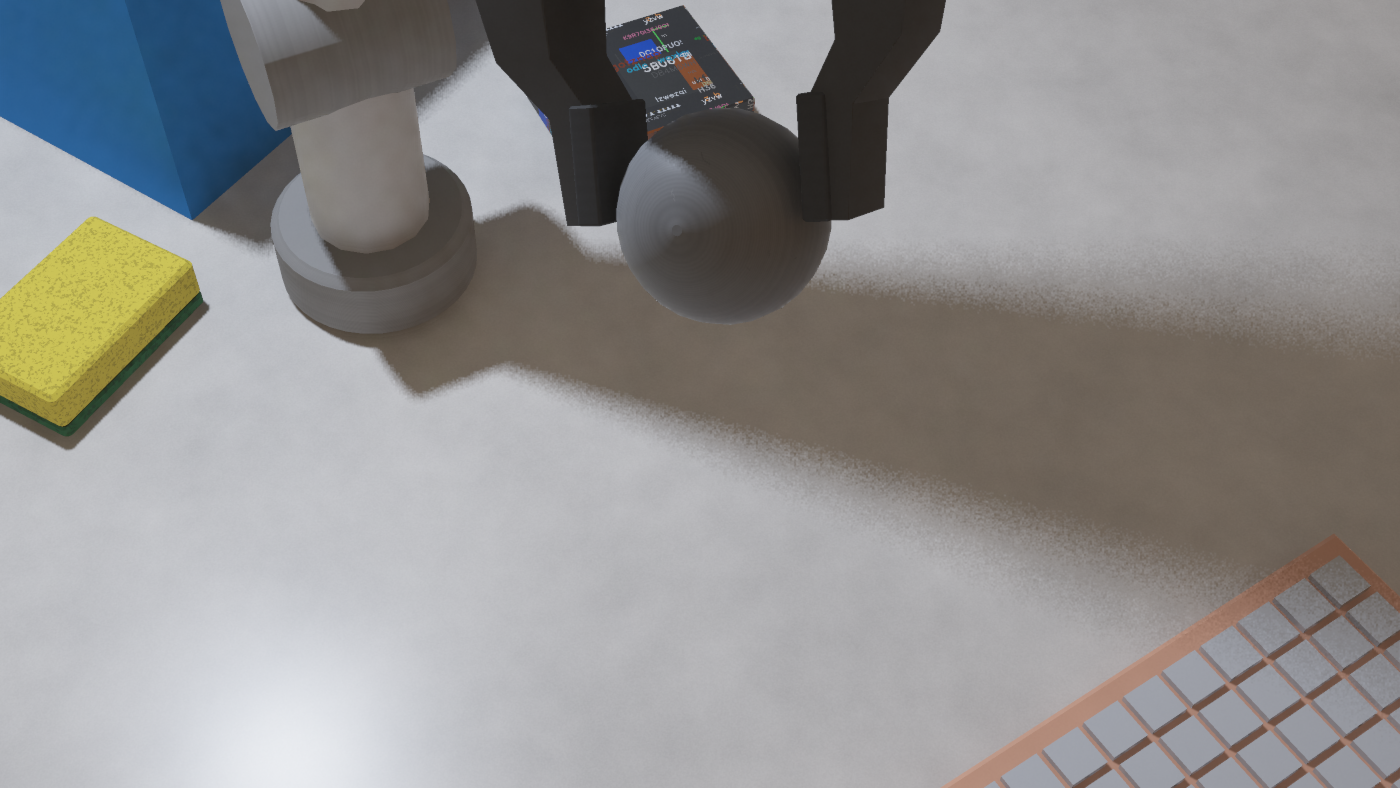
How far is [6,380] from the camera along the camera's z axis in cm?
65.6

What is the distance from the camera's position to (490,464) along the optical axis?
667 millimetres

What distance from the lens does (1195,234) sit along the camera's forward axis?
75.7 centimetres

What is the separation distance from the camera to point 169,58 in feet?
2.24

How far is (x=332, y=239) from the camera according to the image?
687 mm

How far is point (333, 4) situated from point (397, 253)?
12.8cm

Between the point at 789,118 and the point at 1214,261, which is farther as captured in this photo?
the point at 789,118

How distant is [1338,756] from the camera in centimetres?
58.1

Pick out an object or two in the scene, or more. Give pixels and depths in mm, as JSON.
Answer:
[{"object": "sponge", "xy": [88, 322], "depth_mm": 672}]

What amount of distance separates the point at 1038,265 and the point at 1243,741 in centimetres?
24.2

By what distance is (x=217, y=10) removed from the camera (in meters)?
0.69

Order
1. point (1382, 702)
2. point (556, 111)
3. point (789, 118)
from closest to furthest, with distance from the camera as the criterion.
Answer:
point (556, 111), point (1382, 702), point (789, 118)

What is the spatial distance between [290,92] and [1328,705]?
43.2 cm

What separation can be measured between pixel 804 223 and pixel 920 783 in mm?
328

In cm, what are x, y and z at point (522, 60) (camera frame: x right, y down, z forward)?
(-3.5, -6.6, 32.8)

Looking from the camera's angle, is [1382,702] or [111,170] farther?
[111,170]

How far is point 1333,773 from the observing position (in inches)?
22.71

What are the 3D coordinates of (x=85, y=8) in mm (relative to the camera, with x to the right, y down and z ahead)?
(-247, -155, 667)
